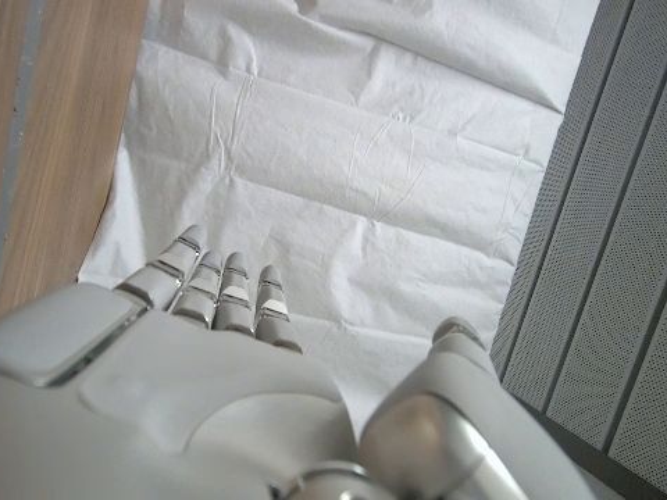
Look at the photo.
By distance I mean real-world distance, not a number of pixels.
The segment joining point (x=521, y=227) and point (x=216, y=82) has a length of 71.3 centimetres.
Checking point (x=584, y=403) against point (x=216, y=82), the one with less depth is point (x=216, y=82).
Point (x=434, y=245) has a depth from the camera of 71.5 centimetres.
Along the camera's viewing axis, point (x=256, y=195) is 57.1 centimetres out.
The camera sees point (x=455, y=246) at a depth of 73.3 centimetres.
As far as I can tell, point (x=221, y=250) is 56.3 centimetres from the camera.
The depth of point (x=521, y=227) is 77.6 centimetres.
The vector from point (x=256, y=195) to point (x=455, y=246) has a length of 45.0 centimetres.
